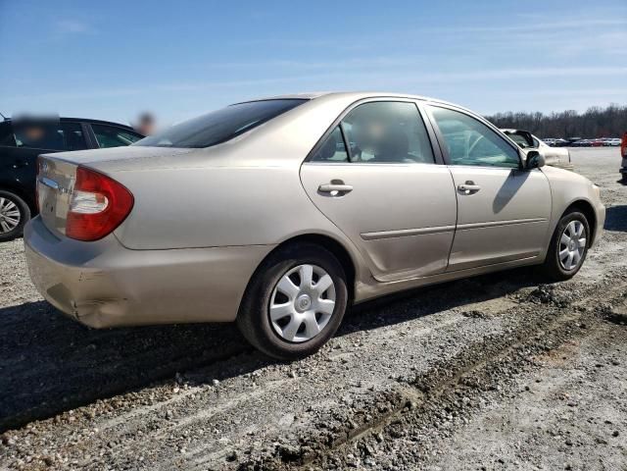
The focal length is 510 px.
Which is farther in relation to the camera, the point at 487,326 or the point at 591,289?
the point at 591,289

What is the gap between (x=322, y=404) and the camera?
2.51 m

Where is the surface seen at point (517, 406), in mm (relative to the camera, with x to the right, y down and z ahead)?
(1002, 839, 2504)

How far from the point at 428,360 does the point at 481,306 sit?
116 cm

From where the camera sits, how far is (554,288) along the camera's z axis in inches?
169

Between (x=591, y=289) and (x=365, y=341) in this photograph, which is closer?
(x=365, y=341)

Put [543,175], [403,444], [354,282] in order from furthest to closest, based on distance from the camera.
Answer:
1. [543,175]
2. [354,282]
3. [403,444]

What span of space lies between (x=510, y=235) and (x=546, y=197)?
546 millimetres

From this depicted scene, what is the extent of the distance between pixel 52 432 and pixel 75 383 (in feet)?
1.46

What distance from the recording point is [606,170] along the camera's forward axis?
19016 millimetres

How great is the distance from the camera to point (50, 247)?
2.57 meters

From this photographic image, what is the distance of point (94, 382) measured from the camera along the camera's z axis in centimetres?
272

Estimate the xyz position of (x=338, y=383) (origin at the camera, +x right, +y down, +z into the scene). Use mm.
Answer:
(134, 789, 2730)

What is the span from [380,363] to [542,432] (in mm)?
936

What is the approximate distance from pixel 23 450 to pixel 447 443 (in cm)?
180

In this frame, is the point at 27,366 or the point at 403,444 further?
the point at 27,366

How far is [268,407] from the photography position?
2490mm

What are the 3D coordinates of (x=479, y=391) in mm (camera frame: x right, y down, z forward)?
(860, 804, 2643)

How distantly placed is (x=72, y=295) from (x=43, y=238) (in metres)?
0.49

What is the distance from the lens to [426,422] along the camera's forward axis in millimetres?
2359

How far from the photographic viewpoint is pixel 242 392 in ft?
8.66

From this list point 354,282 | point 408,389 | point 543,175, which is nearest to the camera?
point 408,389

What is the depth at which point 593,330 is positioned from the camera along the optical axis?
346 cm
